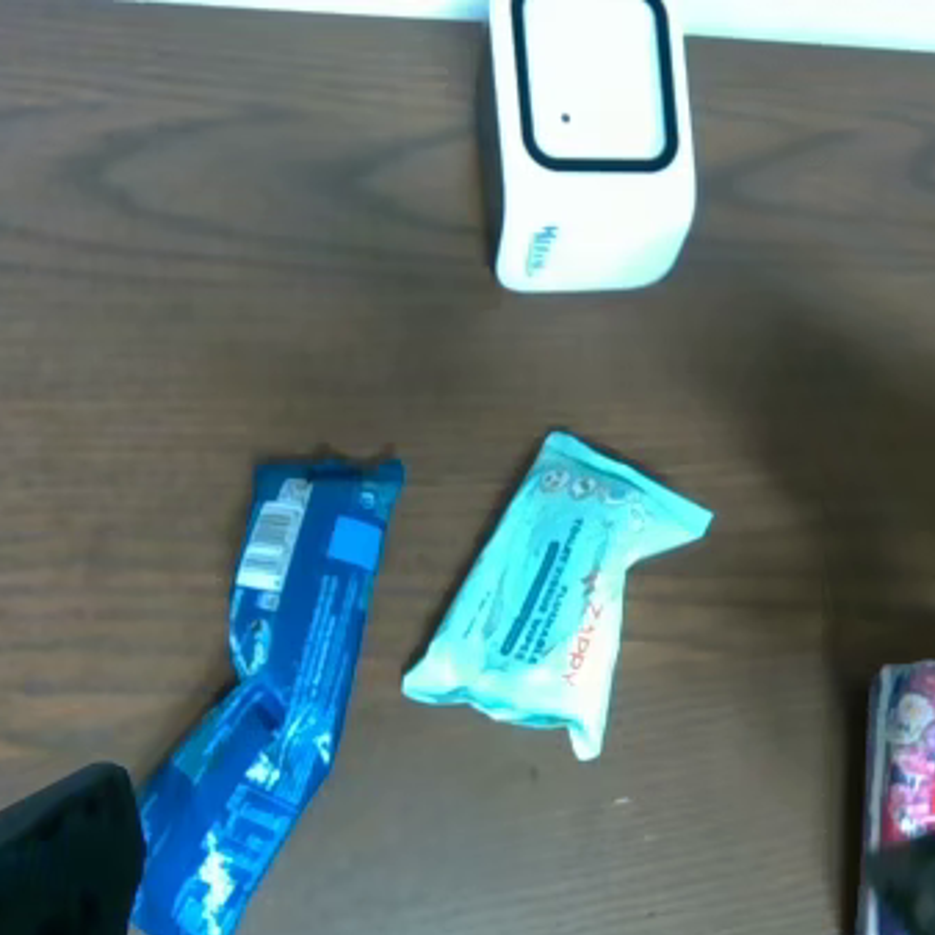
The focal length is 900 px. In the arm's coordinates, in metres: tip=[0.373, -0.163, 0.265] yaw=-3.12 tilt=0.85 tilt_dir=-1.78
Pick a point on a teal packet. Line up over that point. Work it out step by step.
Teal packet: pixel (521, 648)
Going straight down, the gripper lands at: (375, 836)
Offset right in the image ~ 0.048 m
Offset up in the image ~ 0.069 m
Image right, in the arm's axes = (cos(yaw), sin(yaw)) = (cos(-3.12), sin(-3.12)) = (-1.000, -0.022)
Image up, in the arm's axes = (-sin(yaw), cos(yaw)) = (0.022, -1.000)
Move = offset right * image right + offset up * image up = 0.048 * (-1.000, -0.022) + 0.069 * (0.022, -1.000) = (-0.046, -0.070) m
Goal = tip + move = (0.373, -0.163) + (-0.046, -0.070) = (0.327, -0.233) m
Length of the move = sqrt((-0.046)**2 + (-0.070)**2) = 0.084 m
Lined up to begin with (within 0.02 m)? 0.084 >= 0.02, so no
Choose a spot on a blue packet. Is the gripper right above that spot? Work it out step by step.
Blue packet: pixel (228, 798)
Going straight down, the gripper lands at: (375, 836)
Offset right in the image ~ -0.053 m
Offset up in the image ~ 0.011 m
Image right, in the arm's axes = (cos(yaw), sin(yaw)) = (cos(-3.12), sin(-3.12)) = (-1.000, -0.022)
Image up, in the arm's axes = (-sin(yaw), cos(yaw)) = (0.022, -1.000)
Move = offset right * image right + offset up * image up = -0.053 * (-1.000, -0.022) + 0.011 * (0.022, -1.000) = (0.053, -0.010) m
Goal = tip + move = (0.373, -0.163) + (0.053, -0.010) = (0.426, -0.173) m
Length of the move = sqrt(0.053**2 + (-0.010)**2) = 0.054 m
Lined up (within 0.02 m)? 0.054 >= 0.02, so no
